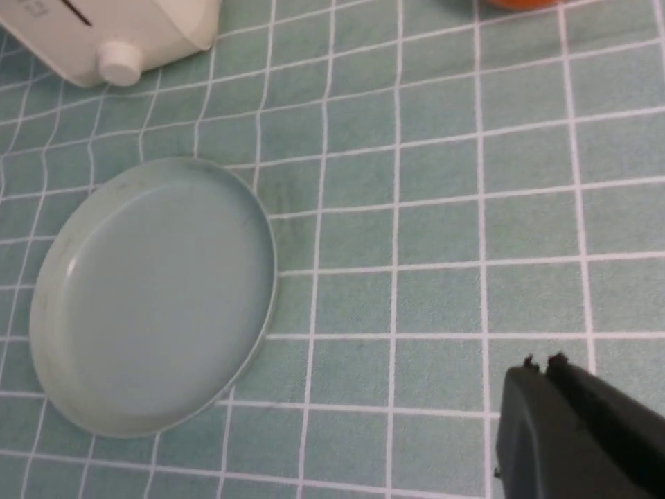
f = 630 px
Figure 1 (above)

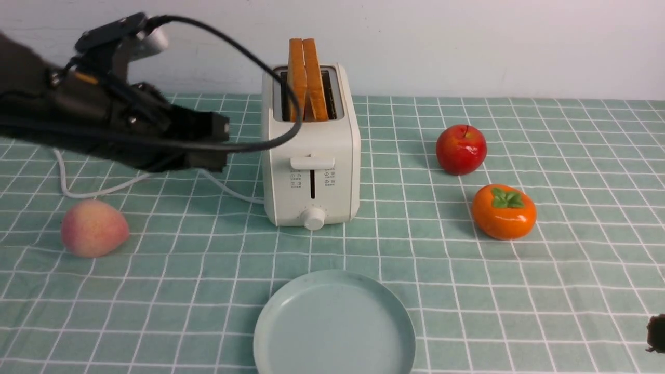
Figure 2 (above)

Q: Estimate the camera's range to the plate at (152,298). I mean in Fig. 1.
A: ~0.419 m
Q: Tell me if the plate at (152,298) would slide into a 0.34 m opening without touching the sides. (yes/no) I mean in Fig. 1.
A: Yes
